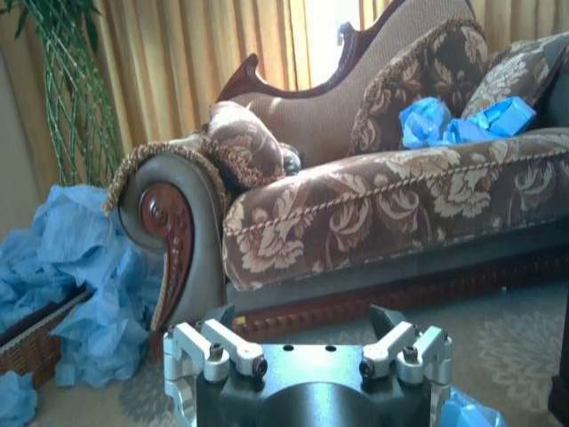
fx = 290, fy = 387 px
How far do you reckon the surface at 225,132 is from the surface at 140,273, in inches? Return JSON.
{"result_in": 24.7}
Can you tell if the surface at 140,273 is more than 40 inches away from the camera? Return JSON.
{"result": true}
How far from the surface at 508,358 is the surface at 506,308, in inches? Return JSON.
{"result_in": 9.5}
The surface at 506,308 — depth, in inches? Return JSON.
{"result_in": 42.4}
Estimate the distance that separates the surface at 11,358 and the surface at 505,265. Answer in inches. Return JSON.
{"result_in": 69.6}
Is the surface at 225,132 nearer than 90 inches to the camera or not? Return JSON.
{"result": true}
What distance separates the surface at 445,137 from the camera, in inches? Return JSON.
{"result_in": 46.1}
